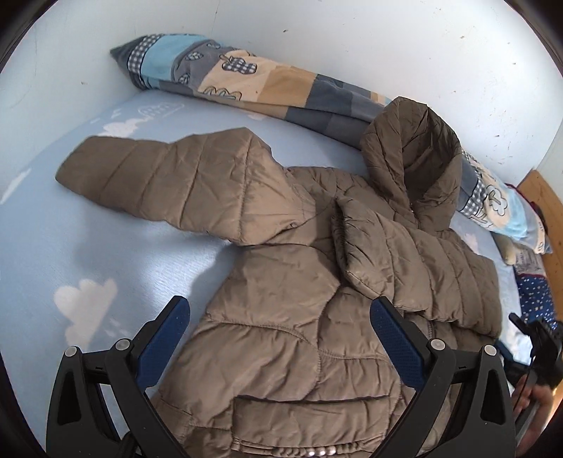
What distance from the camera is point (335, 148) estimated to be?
19.28 inches

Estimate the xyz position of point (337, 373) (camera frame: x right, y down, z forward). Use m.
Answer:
(0.050, 0.118, 0.153)

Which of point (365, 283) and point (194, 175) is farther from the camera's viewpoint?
point (194, 175)

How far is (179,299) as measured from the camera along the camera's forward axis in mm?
98

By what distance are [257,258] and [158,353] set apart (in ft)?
0.48

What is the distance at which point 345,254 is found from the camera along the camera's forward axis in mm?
206

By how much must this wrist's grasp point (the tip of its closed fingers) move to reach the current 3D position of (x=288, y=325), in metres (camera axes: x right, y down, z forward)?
(0.008, 0.041, 0.041)

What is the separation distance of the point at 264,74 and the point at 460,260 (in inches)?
23.36

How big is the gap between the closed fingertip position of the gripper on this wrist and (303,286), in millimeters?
70

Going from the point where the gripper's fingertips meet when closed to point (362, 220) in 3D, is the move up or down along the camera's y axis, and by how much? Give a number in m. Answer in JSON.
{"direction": "up", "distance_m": 0.051}

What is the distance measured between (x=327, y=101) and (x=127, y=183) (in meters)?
0.47

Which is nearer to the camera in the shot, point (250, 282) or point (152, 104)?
point (250, 282)

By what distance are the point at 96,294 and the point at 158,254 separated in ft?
0.29

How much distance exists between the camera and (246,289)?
183 millimetres

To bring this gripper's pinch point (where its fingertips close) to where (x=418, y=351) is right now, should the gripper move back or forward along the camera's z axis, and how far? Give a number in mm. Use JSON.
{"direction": "back", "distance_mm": 72}

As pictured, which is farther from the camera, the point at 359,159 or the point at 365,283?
the point at 359,159

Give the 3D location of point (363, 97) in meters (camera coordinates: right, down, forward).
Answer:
(0.234, -0.381, 0.481)

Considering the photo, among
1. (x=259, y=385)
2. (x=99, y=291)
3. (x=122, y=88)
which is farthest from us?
(x=122, y=88)

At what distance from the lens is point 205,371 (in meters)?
0.14

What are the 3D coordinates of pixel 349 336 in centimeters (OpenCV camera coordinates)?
(6.5, 9.3, 17.6)

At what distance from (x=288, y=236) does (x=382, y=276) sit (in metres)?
0.11

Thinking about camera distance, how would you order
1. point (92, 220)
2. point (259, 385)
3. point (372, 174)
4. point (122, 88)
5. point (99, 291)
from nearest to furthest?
point (259, 385) → point (99, 291) → point (92, 220) → point (372, 174) → point (122, 88)

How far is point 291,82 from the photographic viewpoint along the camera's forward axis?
45.5cm

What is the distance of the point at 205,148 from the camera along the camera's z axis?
0.28 m

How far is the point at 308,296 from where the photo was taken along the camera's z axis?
191 millimetres

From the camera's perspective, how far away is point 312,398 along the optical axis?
5.39 inches

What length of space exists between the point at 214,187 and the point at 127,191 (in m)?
0.13
